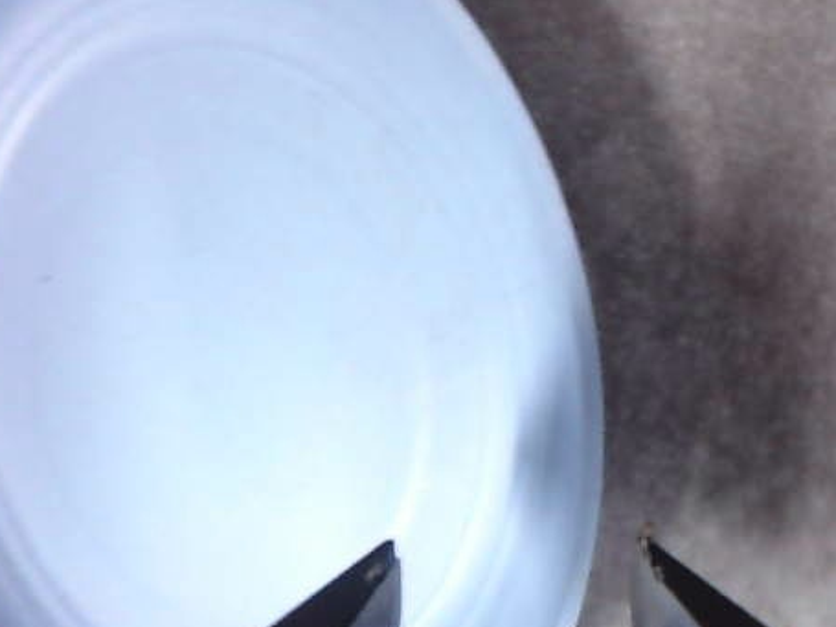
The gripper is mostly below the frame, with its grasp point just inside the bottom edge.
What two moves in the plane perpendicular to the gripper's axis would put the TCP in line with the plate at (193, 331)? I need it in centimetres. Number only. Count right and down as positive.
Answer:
[-6.6, -2.5]
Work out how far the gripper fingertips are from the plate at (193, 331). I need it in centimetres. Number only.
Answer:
9.0
